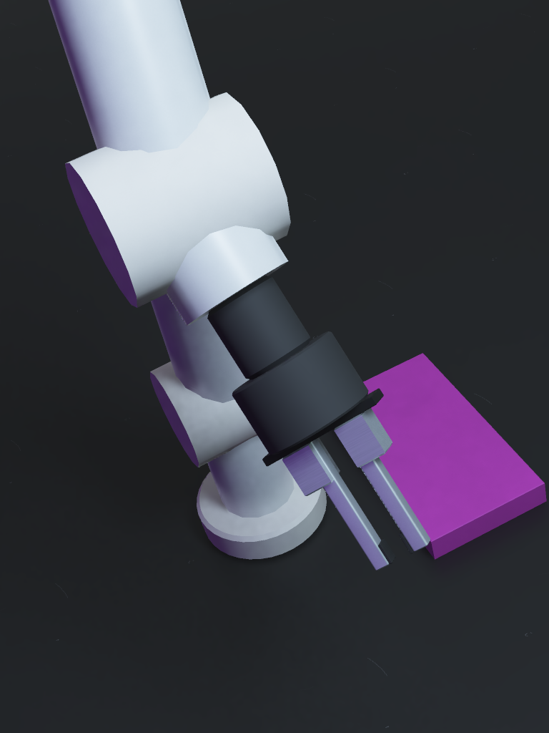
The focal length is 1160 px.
Prompt: distance camera the box seen at (449,457)
1: 47 cm 2: 74 cm 3: 116 cm
Response: 3

Prompt: is the point at (246,472) more distant from the lens than the point at (154,102)
1: Yes 2: No
Response: 1

Prompt: Give me the depth of the point at (425,360).
1: 271 cm 2: 127 cm
Response: 2

